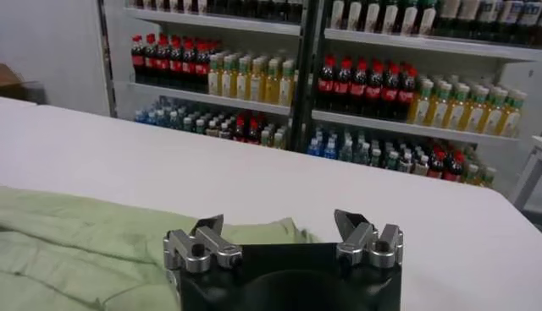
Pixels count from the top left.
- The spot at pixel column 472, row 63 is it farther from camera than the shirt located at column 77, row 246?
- yes
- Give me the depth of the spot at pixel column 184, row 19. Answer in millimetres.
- About 1310 mm from the camera.
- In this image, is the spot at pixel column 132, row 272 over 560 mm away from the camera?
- no
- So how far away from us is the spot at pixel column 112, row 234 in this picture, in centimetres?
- Depth: 36.8 cm.
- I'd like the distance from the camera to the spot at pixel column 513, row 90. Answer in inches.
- That's 46.1 in.
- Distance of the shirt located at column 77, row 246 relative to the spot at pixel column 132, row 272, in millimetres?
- 86 mm or so.
